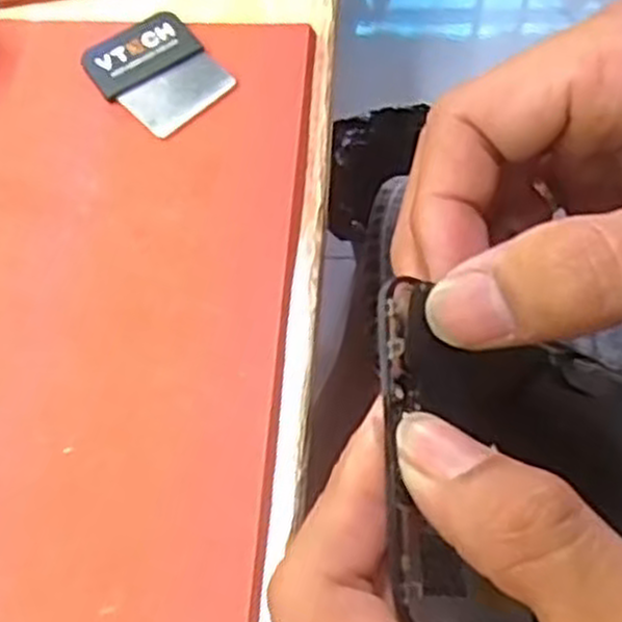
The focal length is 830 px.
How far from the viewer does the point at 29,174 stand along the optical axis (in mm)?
281

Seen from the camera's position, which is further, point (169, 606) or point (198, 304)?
point (198, 304)

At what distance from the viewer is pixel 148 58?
11.67 inches

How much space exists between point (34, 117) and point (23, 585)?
15.8 centimetres

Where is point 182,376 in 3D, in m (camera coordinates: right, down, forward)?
(-0.038, 0.019, 0.246)

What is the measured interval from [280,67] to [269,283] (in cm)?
8.8

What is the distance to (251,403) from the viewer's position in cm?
24.3

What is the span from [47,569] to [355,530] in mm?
110

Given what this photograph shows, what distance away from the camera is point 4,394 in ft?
0.81

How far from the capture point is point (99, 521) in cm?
22.9

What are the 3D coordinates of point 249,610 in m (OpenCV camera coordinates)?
(-0.016, 0.078, 0.220)

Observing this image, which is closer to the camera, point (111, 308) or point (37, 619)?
point (37, 619)

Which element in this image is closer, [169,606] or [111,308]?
[169,606]

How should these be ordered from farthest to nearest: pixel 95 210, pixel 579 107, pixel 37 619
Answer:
1. pixel 95 210
2. pixel 37 619
3. pixel 579 107

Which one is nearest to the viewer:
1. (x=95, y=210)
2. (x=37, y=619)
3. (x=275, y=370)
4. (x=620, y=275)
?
(x=620, y=275)

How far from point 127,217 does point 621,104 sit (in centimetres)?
16.1

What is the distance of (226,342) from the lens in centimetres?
25.0

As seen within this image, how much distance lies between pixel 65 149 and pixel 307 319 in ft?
0.34

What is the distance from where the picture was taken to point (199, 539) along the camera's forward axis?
0.23 metres

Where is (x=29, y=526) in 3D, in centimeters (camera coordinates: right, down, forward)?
(-7.8, 6.0, 22.9)

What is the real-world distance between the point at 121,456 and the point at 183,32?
0.16 m

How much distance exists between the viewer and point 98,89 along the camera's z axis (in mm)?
292

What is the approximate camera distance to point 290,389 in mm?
249
